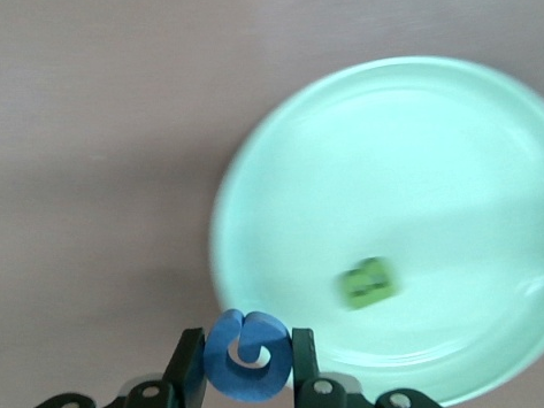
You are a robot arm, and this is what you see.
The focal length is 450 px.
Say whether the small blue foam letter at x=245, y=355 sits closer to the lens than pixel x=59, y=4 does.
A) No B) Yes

B)

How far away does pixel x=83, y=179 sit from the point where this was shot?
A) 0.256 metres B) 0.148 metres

A)

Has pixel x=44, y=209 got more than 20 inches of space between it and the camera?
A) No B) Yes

A)

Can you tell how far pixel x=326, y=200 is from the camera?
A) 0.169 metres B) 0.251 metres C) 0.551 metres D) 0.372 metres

B)

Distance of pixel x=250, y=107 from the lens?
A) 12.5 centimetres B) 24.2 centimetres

B)

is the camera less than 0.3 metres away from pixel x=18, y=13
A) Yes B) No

A)

